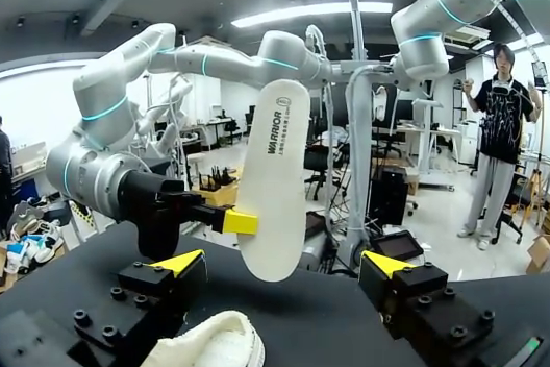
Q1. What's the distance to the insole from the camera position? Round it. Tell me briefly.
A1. Looks like 25 cm.

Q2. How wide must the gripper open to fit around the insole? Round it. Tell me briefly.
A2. Somewhere near 7 cm.

